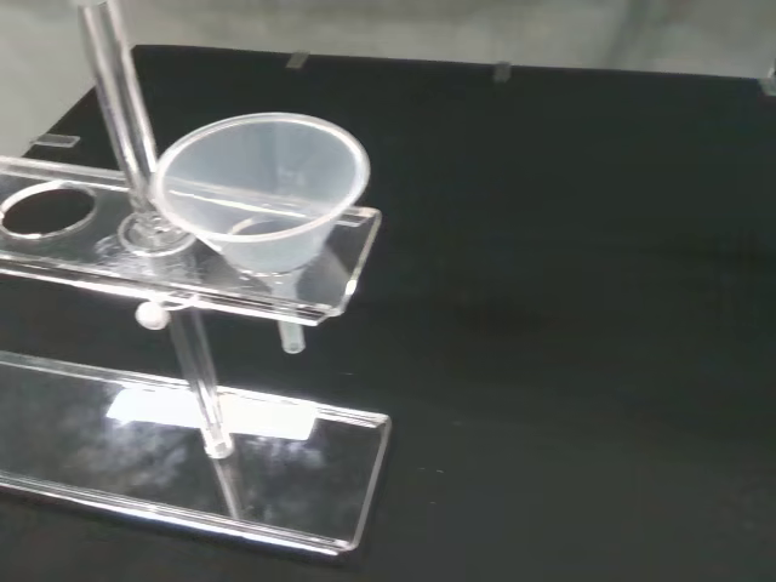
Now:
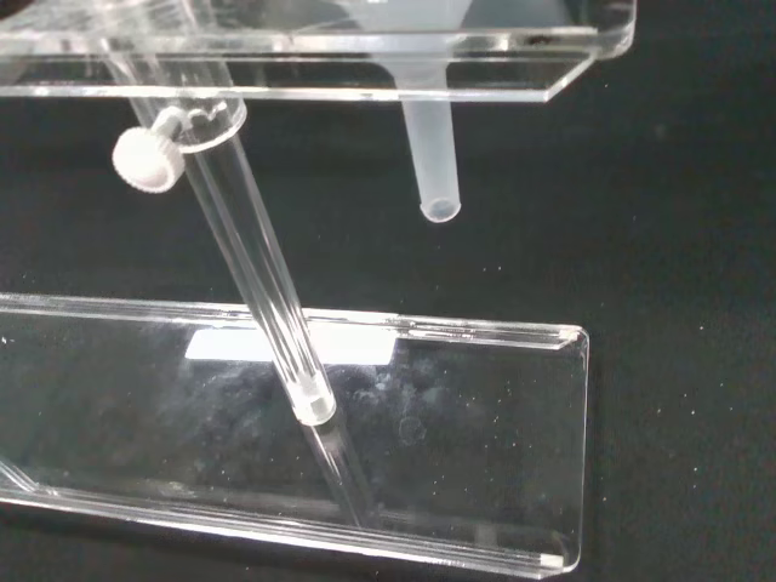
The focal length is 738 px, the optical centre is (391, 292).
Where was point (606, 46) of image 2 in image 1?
[331, 312]
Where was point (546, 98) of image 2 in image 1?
[315, 323]
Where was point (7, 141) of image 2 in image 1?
hidden
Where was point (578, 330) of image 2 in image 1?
[386, 417]
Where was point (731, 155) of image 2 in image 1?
[504, 315]
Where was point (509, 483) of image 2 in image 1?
[327, 500]
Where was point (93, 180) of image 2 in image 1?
hidden
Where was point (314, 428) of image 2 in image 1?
[217, 460]
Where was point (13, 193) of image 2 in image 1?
[27, 282]
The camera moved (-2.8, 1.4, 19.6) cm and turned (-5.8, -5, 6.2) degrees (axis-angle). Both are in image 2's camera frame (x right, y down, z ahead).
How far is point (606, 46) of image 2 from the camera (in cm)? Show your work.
In image 1: (331, 312)
Lens distortion: small
Without the rotation = (331, 312) rotated by (5.8, 5, -6.2) degrees = (394, 240)
Parallax in x = 394 - 606 = -212 px
Pixels from centre = 394 - 391 = 3 px
Depth = (focal length · move right - pixels from centre · move ahead) / parallax = (738 · (-2.8) - 3 · 19.6) / (-212) = (-2066.4 - 58.8) / (-212) = -2125.2 / (-212) = 10.0 cm
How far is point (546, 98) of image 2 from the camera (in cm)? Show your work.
In image 1: (315, 323)
Lens distortion: small
Without the rotation = (315, 323) rotated by (5.8, 5, -6.2) degrees = (379, 253)
Parallax in x = 379 - 546 = -167 px
Pixels from centre = 379 - 391 = -12 px
Depth = (focal length · move right - pixels from centre · move ahead) / parallax = (738 · (-2.8) - (-12) · 19.6) / (-167) = (-2066.4 - (-235.2)) / (-167) = -1831.2 / (-167) = 11.0 cm
